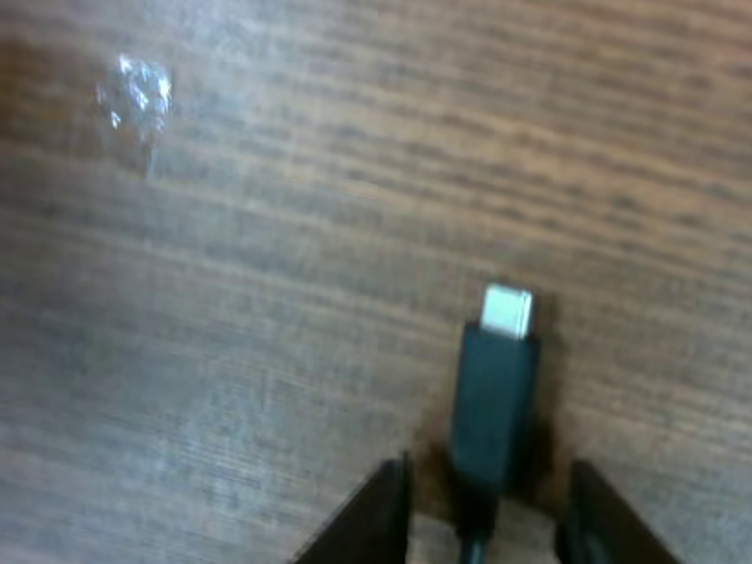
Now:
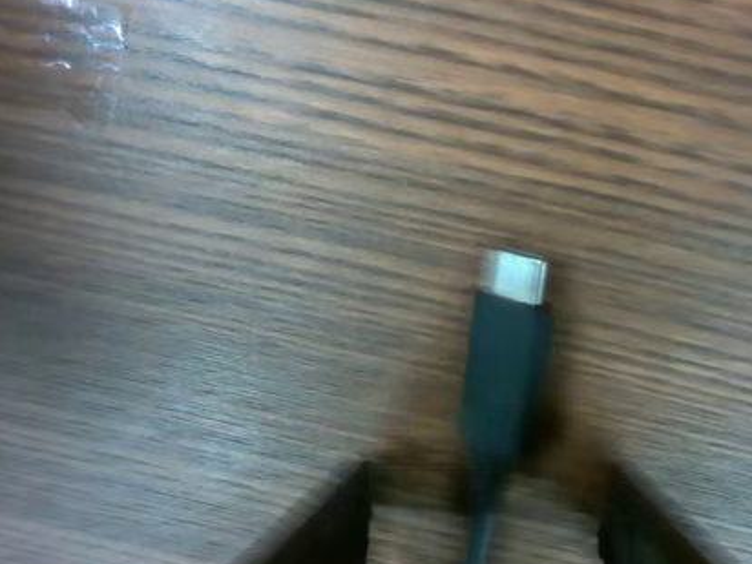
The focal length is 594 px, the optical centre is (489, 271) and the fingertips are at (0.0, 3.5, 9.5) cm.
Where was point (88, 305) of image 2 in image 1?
[118, 343]
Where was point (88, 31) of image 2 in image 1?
[140, 92]
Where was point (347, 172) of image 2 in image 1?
[369, 226]
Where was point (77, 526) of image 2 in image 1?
[87, 563]
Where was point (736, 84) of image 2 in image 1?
[734, 162]
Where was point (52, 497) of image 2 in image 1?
[64, 531]
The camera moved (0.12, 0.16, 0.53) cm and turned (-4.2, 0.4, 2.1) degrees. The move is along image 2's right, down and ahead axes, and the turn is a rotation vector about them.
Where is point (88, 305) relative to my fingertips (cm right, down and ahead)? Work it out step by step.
Same point in image 1: (118, 343)
Lens distortion: small
Without the rotation = (118, 343) rotated by (4.2, -0.4, -2.1) degrees = (117, 313)
Shift in x = 117 - 88 = 29 px
Pixels from centre = 117 - 489 = -372 px
Depth = (focal length * move right - pixels from centre * move ahead) / shift = (594 * 0.12 - (-372) * 0.53) / 29 = (71.28 - (-197.16)) / 29 = 268.44 / 29 = 9.3 cm
Right of the camera = (x - centre x) * depth / focal length = (88 - 489) * 9.3 / 594 = -6.3 cm
Down from the camera = (y - centre y) * depth / focal length = (305 - 271) * 9.3 / 594 = 0.5 cm
From the fingertips = (right, down, depth) - fingertips = (-6.3, 0.5, 9.3) - (0.0, 3.5, 9.5) = (-6.3, -3.0, -0.2) cm
If I closed now, would that point be between the fingertips? no
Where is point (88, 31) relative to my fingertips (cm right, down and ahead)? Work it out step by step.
Same point in image 1: (140, 92)
Lens distortion: small
Without the rotation = (140, 92) rotated by (4.2, -0.4, -2.1) degrees = (118, 56)
Shift in x = 118 - 88 = 30 px
Pixels from centre = 118 - 489 = -371 px
Depth = (focal length * move right - pixels from centre * move ahead) / shift = (594 * 0.12 - (-371) * 0.53) / 30 = (71.28 - (-196.63)) / 30 = 267.91 / 30 = 8.9 cm
Right of the camera = (x - centre x) * depth / focal length = (88 - 489) * 8.9 / 594 = -6.0 cm
Down from the camera = (y - centre y) * depth / focal length = (31 - 271) * 8.9 / 594 = -3.6 cm
From the fingertips = (right, down, depth) - fingertips = (-6.0, -3.6, 8.9) - (0.0, 3.5, 9.5) = (-6.0, -7.1, -0.6) cm
If I closed now, would that point be between the fingertips? no
